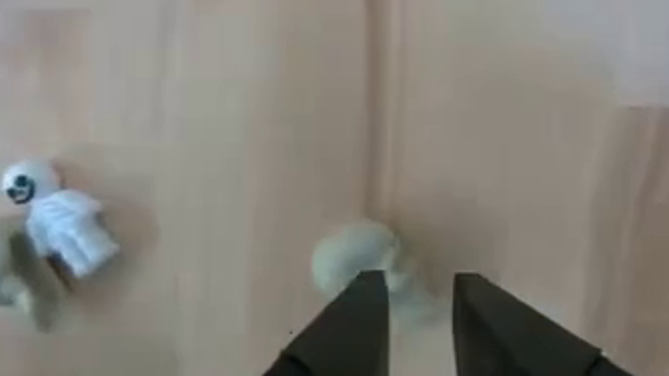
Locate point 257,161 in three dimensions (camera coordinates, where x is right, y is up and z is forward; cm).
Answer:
(-2.0, 0.7, 17.3)

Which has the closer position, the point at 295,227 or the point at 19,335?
the point at 295,227

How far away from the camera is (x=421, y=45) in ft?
0.522

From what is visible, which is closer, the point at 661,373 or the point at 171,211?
the point at 661,373

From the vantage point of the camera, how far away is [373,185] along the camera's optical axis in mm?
167

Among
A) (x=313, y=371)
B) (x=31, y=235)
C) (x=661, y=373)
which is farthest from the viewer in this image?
(x=31, y=235)

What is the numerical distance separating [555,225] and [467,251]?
23mm

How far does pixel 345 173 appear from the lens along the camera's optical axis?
168mm

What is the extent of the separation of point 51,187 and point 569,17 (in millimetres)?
142

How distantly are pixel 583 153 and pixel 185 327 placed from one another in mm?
117

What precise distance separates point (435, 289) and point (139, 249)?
0.272ft

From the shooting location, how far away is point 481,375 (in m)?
0.086

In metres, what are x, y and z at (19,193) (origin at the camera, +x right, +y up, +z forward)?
(-0.085, -0.001, 0.178)

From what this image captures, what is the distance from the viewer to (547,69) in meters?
0.153

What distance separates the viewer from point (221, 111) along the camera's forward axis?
0.568 ft

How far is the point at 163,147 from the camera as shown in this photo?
17.8 cm

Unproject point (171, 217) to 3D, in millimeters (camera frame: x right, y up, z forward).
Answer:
(-45, -8, 181)

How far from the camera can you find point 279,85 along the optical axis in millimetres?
169

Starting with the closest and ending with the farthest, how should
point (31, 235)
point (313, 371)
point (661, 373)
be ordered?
point (313, 371) → point (661, 373) → point (31, 235)

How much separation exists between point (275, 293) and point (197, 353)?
3.0 cm

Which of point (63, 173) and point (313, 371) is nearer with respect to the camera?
point (313, 371)

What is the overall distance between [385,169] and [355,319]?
0.084 metres

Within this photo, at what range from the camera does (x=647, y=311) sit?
15.5 cm
